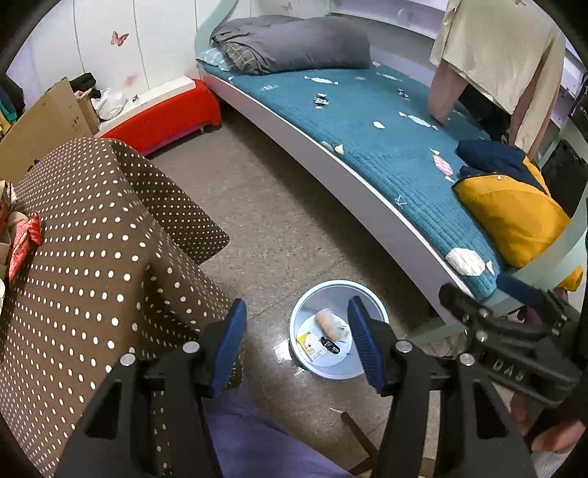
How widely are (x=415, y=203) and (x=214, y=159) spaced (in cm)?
107.1

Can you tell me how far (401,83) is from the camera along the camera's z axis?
0.99 meters

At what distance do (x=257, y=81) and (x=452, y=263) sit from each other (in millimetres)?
1043

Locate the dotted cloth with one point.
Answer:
(91, 249)

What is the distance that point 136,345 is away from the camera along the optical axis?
0.266ft

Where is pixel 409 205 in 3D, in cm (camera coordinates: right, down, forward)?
(26.4, -9.4, 47.6)

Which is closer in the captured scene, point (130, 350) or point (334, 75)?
point (130, 350)

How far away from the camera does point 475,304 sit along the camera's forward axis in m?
0.10

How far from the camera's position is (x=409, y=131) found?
657mm

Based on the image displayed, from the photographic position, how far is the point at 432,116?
2.467 feet

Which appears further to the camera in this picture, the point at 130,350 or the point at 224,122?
the point at 224,122

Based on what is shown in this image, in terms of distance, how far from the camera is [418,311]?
77.3 cm

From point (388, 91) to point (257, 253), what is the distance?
1.01 m

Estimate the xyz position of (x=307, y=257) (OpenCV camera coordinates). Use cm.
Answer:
(4.1, 4.6, 87.0)

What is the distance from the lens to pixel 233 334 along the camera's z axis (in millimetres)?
94

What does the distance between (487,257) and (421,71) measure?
1.42 meters

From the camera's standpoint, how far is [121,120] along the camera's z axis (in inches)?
32.74

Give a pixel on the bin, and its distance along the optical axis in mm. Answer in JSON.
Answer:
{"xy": [338, 329], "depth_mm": 691}

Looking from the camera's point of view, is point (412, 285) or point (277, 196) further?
point (277, 196)
